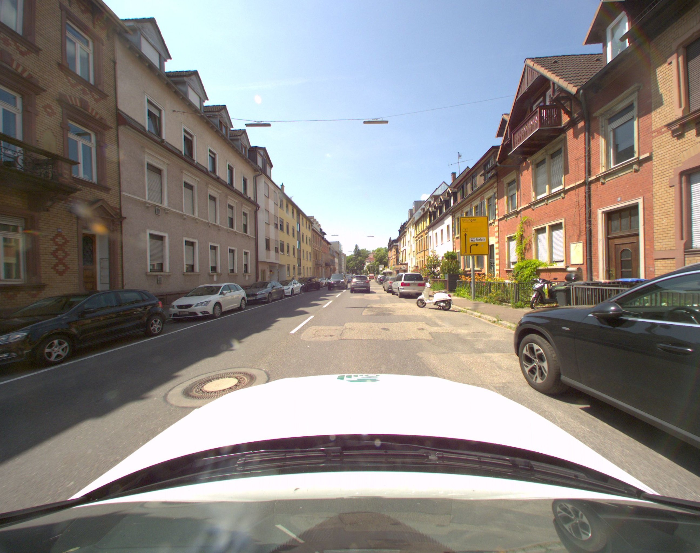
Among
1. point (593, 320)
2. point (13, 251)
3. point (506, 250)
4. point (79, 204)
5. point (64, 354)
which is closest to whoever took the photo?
point (593, 320)

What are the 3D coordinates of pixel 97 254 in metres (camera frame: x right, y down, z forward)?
(-10.43, -0.82, 10.60)

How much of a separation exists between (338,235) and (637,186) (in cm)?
4136

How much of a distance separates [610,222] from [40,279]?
1920 centimetres

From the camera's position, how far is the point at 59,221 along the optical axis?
8689mm

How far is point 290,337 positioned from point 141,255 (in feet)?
32.1

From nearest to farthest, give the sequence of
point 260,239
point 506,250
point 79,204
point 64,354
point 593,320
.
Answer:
point 593,320, point 64,354, point 79,204, point 506,250, point 260,239

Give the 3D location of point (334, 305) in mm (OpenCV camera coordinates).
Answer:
(-1079, 1625, 14082)

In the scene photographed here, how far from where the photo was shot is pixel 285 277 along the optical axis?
33.6 metres

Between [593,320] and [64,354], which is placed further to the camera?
[64,354]

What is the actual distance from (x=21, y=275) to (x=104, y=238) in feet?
9.59

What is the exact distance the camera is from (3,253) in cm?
753

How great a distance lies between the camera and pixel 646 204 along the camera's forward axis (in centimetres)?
805

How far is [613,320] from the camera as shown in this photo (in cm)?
250

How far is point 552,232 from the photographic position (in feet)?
39.9

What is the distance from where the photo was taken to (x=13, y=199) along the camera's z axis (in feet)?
24.9

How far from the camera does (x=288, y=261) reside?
3483 cm

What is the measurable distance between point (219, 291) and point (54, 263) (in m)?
4.98

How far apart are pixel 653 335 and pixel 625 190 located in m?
9.93

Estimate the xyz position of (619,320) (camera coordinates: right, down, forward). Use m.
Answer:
(2.46, 0.42, 2.43)

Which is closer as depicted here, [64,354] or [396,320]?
[64,354]

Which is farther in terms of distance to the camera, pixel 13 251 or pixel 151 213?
pixel 151 213

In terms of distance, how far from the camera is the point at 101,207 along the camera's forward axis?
32.8ft
